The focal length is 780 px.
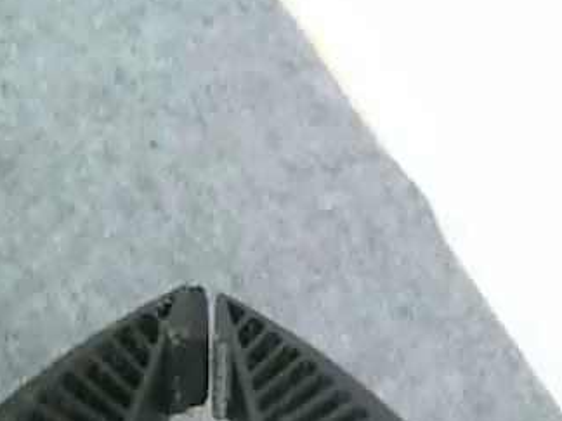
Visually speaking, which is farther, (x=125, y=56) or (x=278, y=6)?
(x=278, y=6)

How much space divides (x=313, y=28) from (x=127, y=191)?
0.178m

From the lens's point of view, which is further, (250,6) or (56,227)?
(250,6)

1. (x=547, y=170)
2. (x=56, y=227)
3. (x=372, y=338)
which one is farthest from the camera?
(x=547, y=170)

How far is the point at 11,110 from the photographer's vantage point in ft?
0.966

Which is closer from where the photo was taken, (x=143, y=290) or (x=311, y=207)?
(x=143, y=290)

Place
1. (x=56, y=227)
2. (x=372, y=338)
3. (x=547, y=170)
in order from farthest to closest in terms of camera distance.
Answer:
(x=547, y=170), (x=372, y=338), (x=56, y=227)

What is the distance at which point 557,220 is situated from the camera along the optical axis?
38.2cm

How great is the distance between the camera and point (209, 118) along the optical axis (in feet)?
1.138

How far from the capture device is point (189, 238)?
30.5cm

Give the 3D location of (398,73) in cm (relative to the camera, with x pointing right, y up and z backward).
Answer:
(6.4, 7.5, -42.5)

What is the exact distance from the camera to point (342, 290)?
0.333 m

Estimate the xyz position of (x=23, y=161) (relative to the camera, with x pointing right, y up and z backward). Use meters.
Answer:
(-0.095, 0.018, -0.285)

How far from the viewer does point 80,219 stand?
0.284 metres

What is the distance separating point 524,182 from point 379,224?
0.262 ft

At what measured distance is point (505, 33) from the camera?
0.387 meters

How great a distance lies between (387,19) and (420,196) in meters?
0.103

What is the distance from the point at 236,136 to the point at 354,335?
0.334 ft

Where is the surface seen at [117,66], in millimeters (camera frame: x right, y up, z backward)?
(-71, 62, -335)

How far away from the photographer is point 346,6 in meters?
0.442

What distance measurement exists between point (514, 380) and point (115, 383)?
0.933 ft

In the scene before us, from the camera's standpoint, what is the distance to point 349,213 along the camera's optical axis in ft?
1.182
